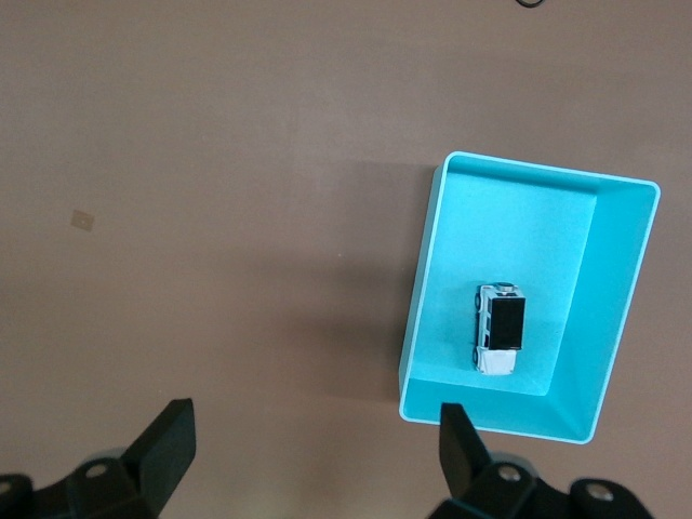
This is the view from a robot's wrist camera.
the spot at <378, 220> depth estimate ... 56cm.
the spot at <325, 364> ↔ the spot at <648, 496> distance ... 53cm.
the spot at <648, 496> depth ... 63cm.
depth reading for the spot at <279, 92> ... 53cm.
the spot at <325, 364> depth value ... 60cm.
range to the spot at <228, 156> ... 55cm.
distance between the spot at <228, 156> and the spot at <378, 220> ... 22cm.
